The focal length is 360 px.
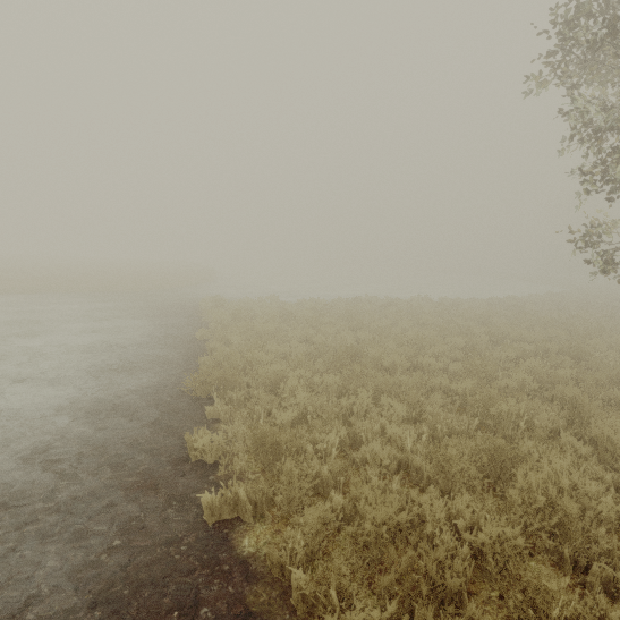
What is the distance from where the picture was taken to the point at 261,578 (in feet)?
10.5

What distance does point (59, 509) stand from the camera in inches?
158

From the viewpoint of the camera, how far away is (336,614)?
2.45 metres

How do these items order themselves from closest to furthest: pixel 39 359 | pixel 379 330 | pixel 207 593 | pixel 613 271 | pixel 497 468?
pixel 207 593 < pixel 497 468 < pixel 613 271 < pixel 39 359 < pixel 379 330

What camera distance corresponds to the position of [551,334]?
12.2 metres

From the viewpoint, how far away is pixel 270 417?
5.71m

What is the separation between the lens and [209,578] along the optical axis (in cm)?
320

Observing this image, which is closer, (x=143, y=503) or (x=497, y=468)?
(x=143, y=503)

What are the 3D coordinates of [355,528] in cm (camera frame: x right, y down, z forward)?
(41, 196, 320)

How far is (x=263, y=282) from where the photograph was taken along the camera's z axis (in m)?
33.4

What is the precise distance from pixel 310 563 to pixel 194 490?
173 cm

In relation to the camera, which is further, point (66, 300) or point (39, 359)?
point (66, 300)

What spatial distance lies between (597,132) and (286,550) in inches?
330

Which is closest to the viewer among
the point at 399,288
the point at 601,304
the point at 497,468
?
the point at 497,468

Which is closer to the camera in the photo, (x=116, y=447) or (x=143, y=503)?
(x=143, y=503)

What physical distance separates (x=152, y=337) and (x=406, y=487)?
958cm

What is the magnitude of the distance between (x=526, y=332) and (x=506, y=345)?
2.53 metres

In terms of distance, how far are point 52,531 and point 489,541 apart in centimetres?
424

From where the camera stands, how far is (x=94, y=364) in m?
8.90

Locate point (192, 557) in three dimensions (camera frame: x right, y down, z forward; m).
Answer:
(-1.12, 2.35, 3.42)

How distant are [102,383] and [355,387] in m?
5.30

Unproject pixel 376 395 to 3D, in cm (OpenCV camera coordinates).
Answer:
(126, 160, 674)
